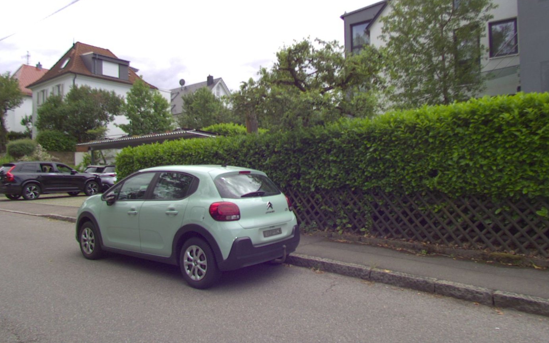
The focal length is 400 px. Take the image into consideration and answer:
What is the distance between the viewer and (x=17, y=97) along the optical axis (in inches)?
1488

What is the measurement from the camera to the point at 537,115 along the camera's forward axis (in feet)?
18.2

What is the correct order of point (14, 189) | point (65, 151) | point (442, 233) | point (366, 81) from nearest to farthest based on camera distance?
point (442, 233) → point (366, 81) → point (14, 189) → point (65, 151)

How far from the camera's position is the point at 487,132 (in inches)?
233

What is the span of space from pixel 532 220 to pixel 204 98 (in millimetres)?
34265

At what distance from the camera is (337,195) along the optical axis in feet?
24.3

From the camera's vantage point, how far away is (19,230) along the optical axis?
31.0ft

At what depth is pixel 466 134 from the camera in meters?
6.16

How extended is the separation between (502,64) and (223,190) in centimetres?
1475

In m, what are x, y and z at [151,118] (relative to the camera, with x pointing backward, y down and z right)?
(-29.20, -3.86, -9.17)

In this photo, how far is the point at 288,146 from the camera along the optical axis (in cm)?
817

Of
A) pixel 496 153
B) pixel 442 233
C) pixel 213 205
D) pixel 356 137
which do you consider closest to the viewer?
pixel 213 205

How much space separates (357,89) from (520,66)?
7.17 m

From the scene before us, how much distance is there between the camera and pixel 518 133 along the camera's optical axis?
18.7 ft

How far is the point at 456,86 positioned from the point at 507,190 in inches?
337

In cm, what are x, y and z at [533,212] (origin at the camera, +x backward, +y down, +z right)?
(-554, 54, 348)

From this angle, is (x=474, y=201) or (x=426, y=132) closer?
(x=474, y=201)

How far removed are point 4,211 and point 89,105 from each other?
17.2 metres

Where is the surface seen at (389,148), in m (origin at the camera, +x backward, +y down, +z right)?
(-6.81, -0.39, 1.94)

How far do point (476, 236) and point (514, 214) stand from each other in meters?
0.58

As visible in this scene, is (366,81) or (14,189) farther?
(14,189)

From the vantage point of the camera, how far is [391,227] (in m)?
6.78

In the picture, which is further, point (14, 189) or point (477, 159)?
point (14, 189)
